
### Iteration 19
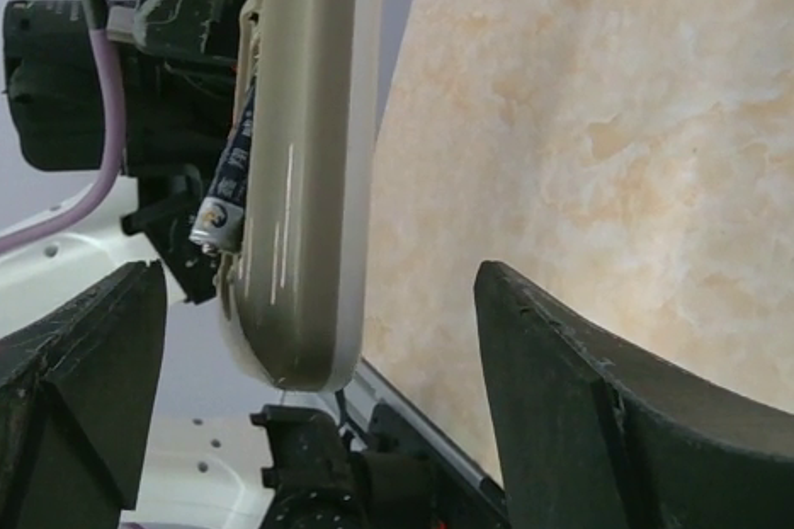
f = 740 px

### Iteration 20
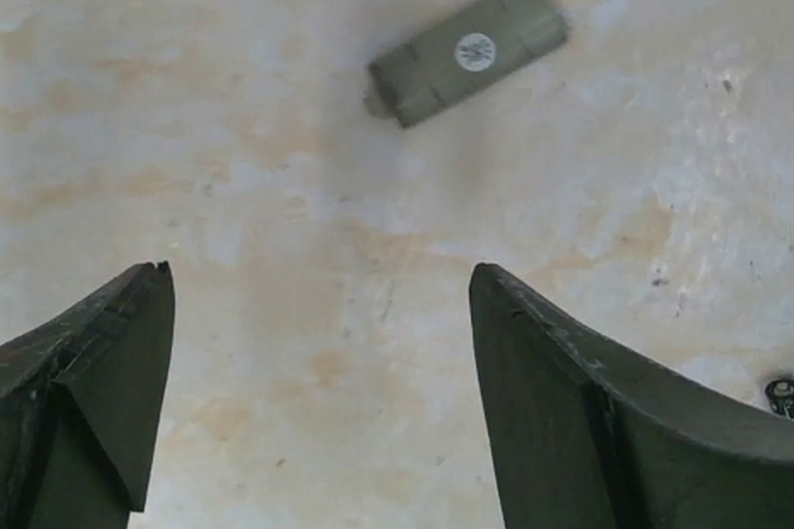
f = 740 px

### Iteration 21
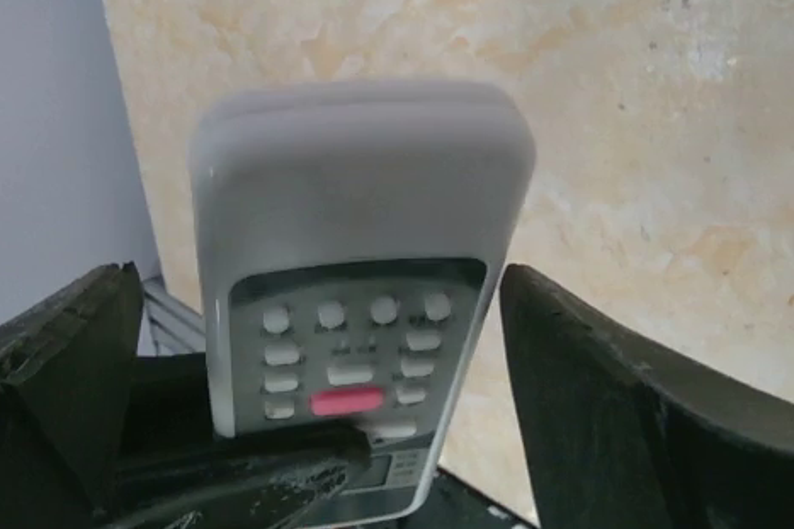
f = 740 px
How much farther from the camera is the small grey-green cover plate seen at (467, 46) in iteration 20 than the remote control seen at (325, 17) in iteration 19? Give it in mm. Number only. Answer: 85
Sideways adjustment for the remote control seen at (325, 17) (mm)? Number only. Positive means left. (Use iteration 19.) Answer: -2
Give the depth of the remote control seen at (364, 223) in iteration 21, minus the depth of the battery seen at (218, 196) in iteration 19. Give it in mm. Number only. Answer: -32
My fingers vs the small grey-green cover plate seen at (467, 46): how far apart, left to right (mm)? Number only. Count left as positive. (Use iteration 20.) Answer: -43
